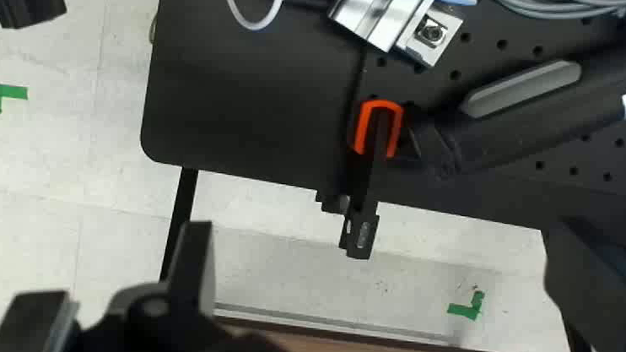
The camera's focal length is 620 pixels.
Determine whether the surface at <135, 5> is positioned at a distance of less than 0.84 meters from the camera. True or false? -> False.
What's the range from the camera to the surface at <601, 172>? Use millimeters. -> Somewhere near 522 millimeters.
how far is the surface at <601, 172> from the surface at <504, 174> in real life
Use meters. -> They're about 0.079 meters apart.
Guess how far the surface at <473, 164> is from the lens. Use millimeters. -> Its depth is about 454 millimeters.
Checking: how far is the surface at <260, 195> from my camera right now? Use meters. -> The depth is 1.334 meters.
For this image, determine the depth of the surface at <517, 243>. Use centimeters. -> Somewhere near 141.7 centimeters.
